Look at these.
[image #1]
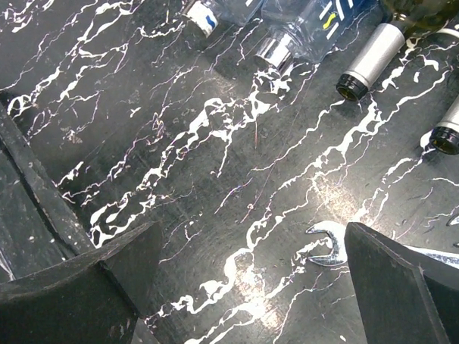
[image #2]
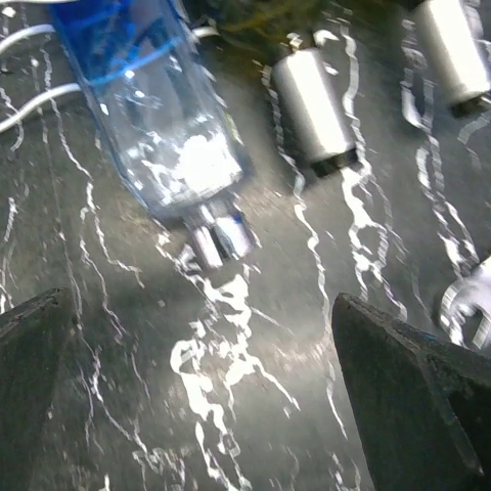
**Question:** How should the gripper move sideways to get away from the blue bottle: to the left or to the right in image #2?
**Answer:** Right.

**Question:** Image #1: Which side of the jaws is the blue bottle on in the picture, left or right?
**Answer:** Right.

